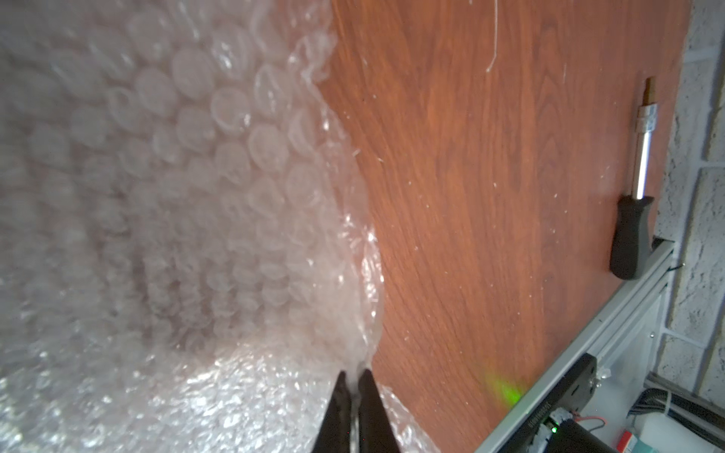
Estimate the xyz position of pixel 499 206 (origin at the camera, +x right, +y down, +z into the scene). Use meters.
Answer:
(0.089, -0.015, 0.159)

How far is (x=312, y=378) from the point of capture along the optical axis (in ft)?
0.398

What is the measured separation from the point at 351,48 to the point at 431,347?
0.158 m

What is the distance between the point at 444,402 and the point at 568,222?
16.9cm

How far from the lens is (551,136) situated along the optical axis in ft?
0.554

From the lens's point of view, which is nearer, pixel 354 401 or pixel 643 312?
pixel 354 401

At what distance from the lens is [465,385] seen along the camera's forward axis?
0.197 metres

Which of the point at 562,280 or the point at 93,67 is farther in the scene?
the point at 562,280

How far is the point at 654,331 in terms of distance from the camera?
397 millimetres

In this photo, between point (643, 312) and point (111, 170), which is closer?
point (111, 170)

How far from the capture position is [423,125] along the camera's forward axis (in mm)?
119

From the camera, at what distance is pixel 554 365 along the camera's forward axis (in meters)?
0.271

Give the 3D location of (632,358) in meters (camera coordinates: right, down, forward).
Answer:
(0.412, 0.177, 0.379)

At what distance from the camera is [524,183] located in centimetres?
16.7

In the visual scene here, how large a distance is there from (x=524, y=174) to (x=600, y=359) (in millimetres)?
306

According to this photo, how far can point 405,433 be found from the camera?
0.565 feet

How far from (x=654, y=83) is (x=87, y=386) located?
403 mm

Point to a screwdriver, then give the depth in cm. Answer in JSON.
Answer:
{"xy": [639, 188], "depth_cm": 24.7}
